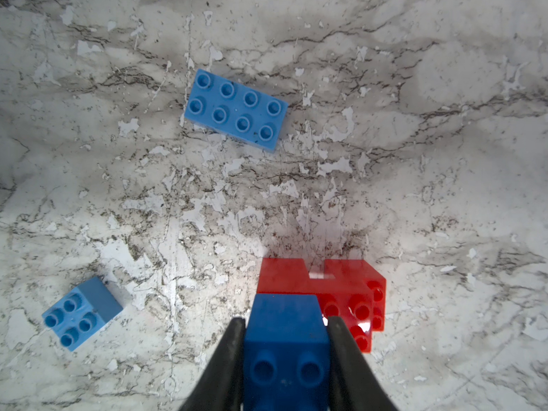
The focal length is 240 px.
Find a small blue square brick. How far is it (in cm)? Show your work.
Location: (80, 313)
Endpoints: (66, 294), (97, 331)
Size in pixels = √((97 - 66)² + (331 - 294)²) = 48 px
Actual size ≈ 3.1 cm
Depth = focal length × actual size / size in pixels = 240 × 3.1 / 48 = 15.5 cm
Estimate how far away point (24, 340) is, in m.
0.18
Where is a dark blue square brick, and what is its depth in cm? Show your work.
Location: (286, 344)
Endpoints: (244, 352), (329, 352)
Size in pixels = 329 - 244 = 85 px
Actual size ≈ 2.7 cm
Depth = focal length × actual size / size in pixels = 240 × 2.7 / 85 = 7.6 cm
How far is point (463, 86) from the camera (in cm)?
17.9
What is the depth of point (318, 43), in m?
0.17
